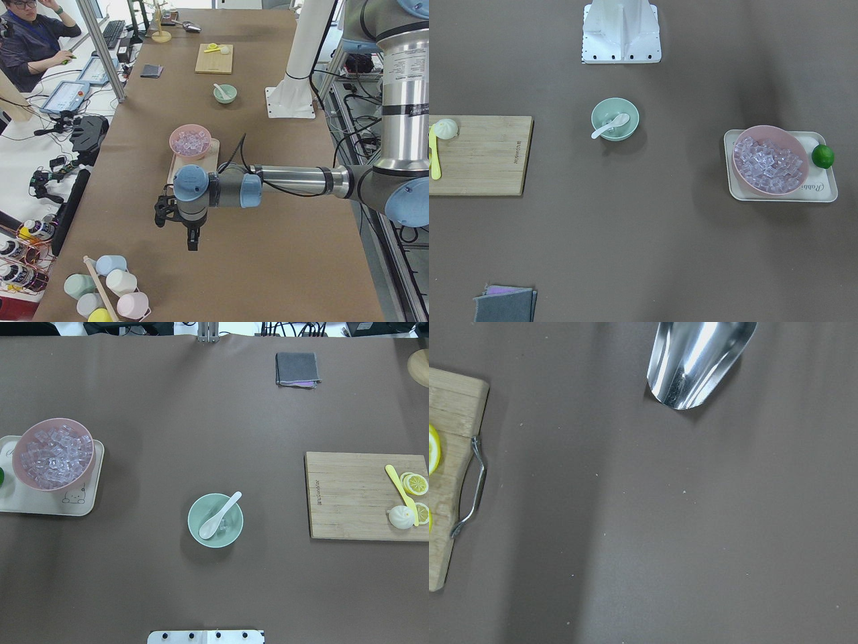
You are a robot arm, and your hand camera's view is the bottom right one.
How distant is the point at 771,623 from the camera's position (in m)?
0.364

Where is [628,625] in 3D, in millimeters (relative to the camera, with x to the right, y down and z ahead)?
(-18, 168, 362)

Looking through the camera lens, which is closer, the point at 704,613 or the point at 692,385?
the point at 692,385

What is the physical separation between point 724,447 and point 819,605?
0.218 metres

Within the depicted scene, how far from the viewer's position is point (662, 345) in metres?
0.333

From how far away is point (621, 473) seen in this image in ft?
1.175

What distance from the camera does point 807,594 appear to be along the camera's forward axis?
1.192 feet

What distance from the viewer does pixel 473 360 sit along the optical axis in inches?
13.91

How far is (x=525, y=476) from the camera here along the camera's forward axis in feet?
1.170

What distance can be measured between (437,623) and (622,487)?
0.268m

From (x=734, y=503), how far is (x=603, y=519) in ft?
0.501

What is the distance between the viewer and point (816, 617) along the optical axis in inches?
14.33

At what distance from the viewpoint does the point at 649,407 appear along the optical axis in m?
0.357

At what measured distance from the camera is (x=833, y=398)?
359 mm

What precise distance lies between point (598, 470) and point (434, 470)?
17.6cm

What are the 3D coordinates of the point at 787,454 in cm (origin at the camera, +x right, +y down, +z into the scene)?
(16.6, -3.2, 35.9)

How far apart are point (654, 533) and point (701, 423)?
0.452ft

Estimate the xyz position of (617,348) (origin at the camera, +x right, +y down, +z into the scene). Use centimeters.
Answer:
(-3.1, -15.2, 35.5)

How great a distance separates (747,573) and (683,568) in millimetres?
76
